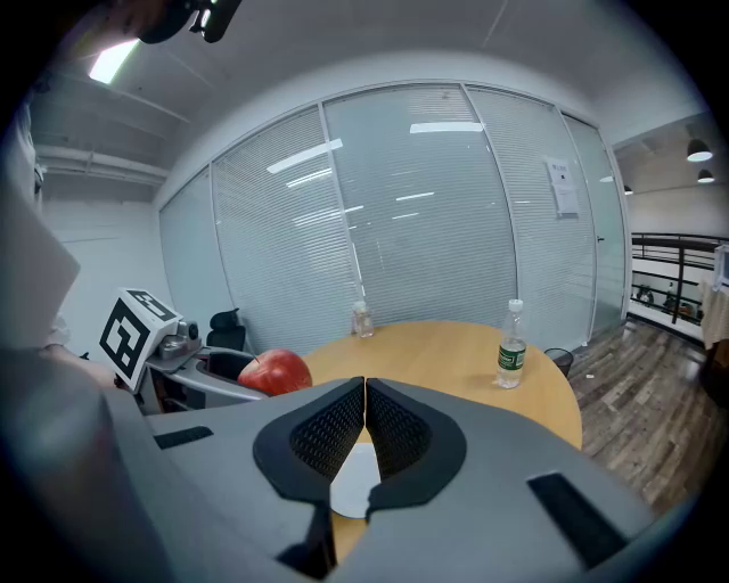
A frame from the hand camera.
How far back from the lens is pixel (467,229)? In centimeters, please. 92.6cm
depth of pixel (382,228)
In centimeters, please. 98.0cm
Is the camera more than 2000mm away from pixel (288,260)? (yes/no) no
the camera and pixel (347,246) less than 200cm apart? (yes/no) yes
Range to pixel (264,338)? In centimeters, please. 121.0cm
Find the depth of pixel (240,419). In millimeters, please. 46mm
